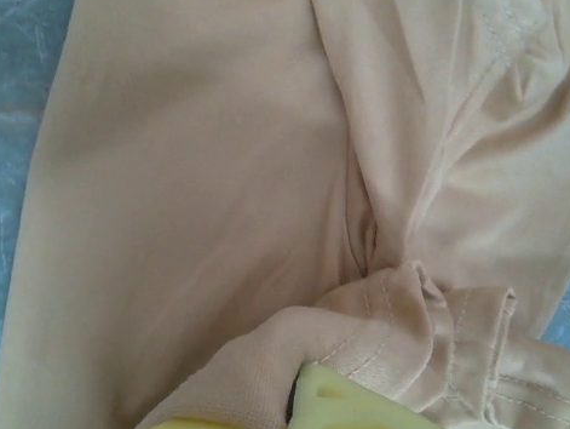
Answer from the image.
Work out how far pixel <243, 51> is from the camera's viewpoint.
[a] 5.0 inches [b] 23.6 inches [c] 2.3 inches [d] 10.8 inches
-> [a] 5.0 inches
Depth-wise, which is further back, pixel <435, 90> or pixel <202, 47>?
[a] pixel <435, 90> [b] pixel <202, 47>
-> [a] pixel <435, 90>
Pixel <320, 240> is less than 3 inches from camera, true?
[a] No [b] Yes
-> [a] No
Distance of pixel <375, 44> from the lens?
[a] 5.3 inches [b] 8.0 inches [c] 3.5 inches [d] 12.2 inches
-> [a] 5.3 inches
